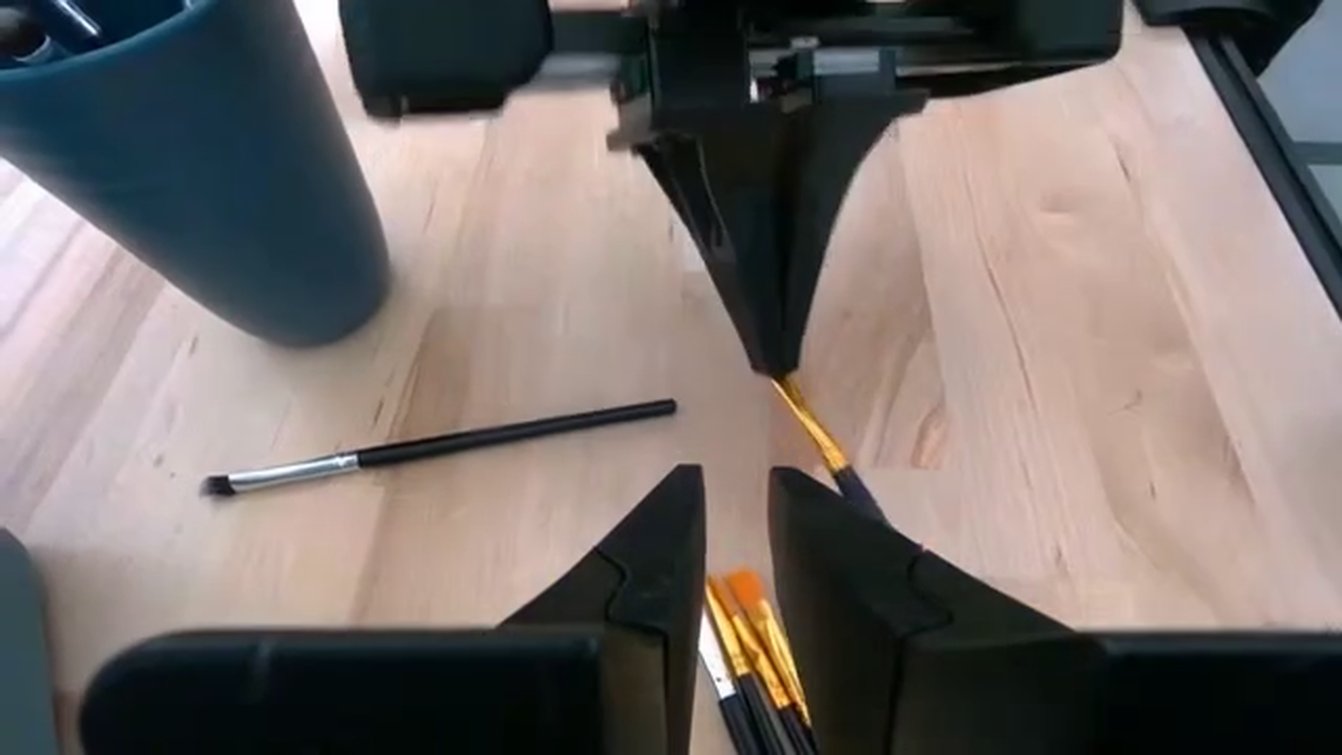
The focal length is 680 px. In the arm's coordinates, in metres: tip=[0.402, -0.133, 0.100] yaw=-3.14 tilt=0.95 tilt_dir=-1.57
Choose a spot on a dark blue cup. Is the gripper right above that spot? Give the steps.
Dark blue cup: pixel (175, 128)
Spot straight below the gripper: (712, 651)
Error right in the image ≈ -0.130 m
Error up in the image ≈ 0.095 m
Image right, in the arm's axes = (cos(yaw), sin(yaw)) = (cos(-3.14), sin(-3.14)) = (-1.000, -0.002)
Image up, in the arm's axes = (-sin(yaw), cos(yaw)) = (0.002, -1.000)
Move = error right × image right + error up × image up = -0.130 × (-1.000, -0.002) + 0.095 × (0.002, -1.000) = (0.130, -0.095) m
Target = tip + move = (0.402, -0.133) + (0.130, -0.095) = (0.532, -0.228) m
Distance to move = √(0.130² + (-0.095)²) = 0.161 m
Lined up (within 0.02 m)? 0.161 ≥ 0.02, so no
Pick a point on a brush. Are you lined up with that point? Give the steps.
Brush: pixel (221, 485)
Spot straight below the gripper: (712, 651)
Error right in the image ≈ -0.159 m
Error up in the image ≈ 0.051 m
Image right, in the arm's axes = (cos(yaw), sin(yaw)) = (cos(-3.14), sin(-3.14)) = (-1.000, -0.002)
Image up, in the arm's axes = (-sin(yaw), cos(yaw)) = (0.002, -1.000)
Move = error right × image right + error up × image up = -0.159 × (-1.000, -0.002) + 0.051 × (0.002, -1.000) = (0.159, -0.051) m
Target = tip + move = (0.402, -0.133) + (0.159, -0.051) = (0.561, -0.184) m
Distance to move = √(0.159² + (-0.051)²) = 0.167 m
Lined up (within 0.02 m)? 0.167 ≥ 0.02, so no
